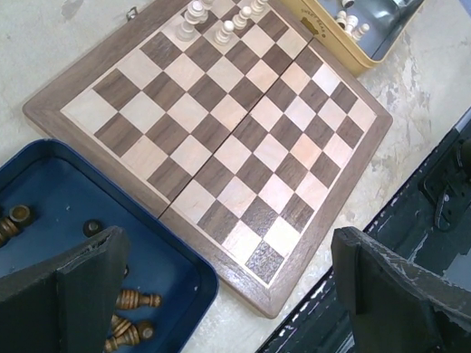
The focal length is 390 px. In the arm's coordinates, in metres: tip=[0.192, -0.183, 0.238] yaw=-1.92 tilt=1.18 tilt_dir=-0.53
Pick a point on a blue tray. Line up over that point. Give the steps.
Blue tray: pixel (47, 179)
Where the gripper would land: (143, 268)
Offset right in the image ≈ -0.086 m
Offset up in the image ≈ 0.071 m
Image right, in the arm's axes = (cos(yaw), sin(yaw)) = (cos(-1.92), sin(-1.92)) = (-0.342, -0.940)
Image up, in the arm's axes = (-sin(yaw), cos(yaw)) = (0.940, -0.342)
Move = offset right × image right + offset up × image up = -0.086 × (-0.342, -0.940) + 0.071 × (0.940, -0.342) = (0.096, 0.057) m
Target = tip + move = (0.192, -0.183) + (0.096, 0.057) = (0.288, -0.126) m
Length of the move = √(0.096² + 0.057²) = 0.112 m
Lined up already (within 0.02 m)? 0.112 ≥ 0.02, so no
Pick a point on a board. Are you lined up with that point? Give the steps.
Board: pixel (234, 129)
Where the gripper would land: (143, 268)
Offset right in the image ≈ 0.073 m
Offset up in the image ≈ 0.136 m
Image right, in the arm's axes = (cos(yaw), sin(yaw)) = (cos(-1.92), sin(-1.92)) = (-0.342, -0.940)
Image up, in the arm's axes = (-sin(yaw), cos(yaw)) = (0.940, -0.342)
Move = offset right × image right + offset up × image up = 0.073 × (-0.342, -0.940) + 0.136 × (0.940, -0.342) = (0.103, -0.115) m
Target = tip + move = (0.192, -0.183) + (0.103, -0.115) = (0.295, -0.298) m
Length of the move = √(0.103² + (-0.115)²) = 0.154 m
Lined up (within 0.02 m)? 0.154 ≥ 0.02, so no
